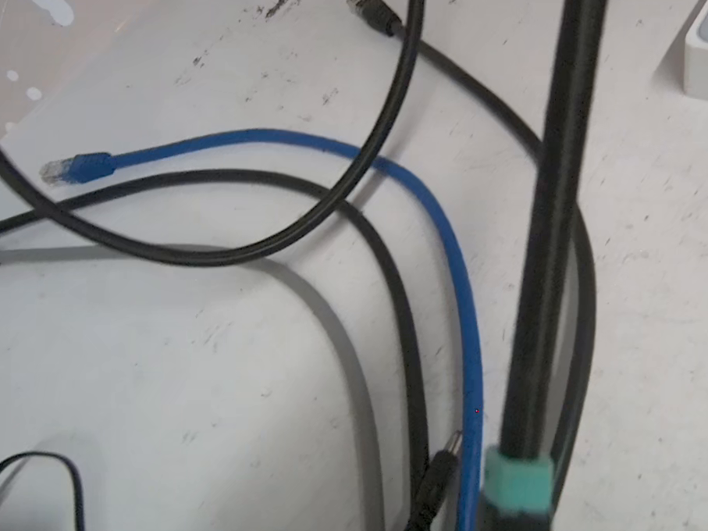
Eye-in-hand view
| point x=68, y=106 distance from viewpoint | 42 cm |
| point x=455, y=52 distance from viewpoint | 27 cm |
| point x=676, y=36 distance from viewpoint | 21 cm |
